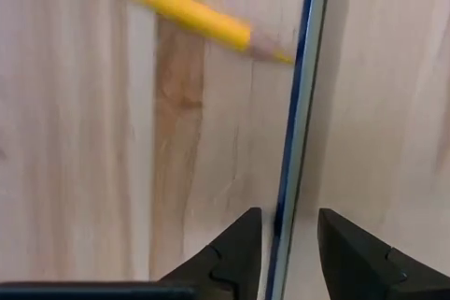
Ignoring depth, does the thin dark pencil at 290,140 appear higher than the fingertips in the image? Yes.
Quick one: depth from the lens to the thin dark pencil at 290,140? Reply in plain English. Looks like 11.1 centimeters.
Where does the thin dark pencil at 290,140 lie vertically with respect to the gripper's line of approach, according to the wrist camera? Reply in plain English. 2.8 centimeters up in the wrist view.
